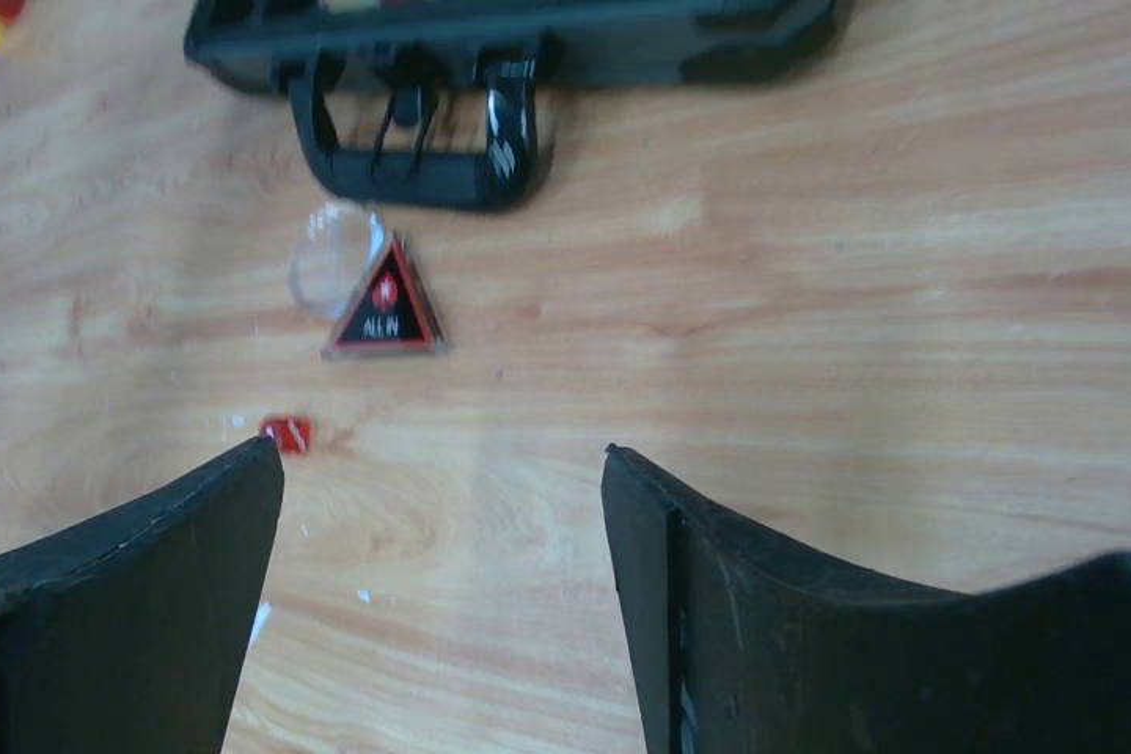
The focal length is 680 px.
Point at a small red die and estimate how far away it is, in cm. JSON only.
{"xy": [294, 424], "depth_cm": 32.4}
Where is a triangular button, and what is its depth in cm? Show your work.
Location: (387, 325)
Opposite edges: (379, 257), (385, 355)
Apparent size = √((385 - 379)² + (355 - 257)²) = 98 px
Real size ≈ 4.8 cm
Distance = focal length × real size / apparent size = 680 × 4.8 / 98 = 33.3 cm
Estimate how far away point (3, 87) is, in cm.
66.2
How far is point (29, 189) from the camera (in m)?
0.574
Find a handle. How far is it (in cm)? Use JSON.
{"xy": [429, 179], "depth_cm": 29.4}
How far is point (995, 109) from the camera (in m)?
0.203
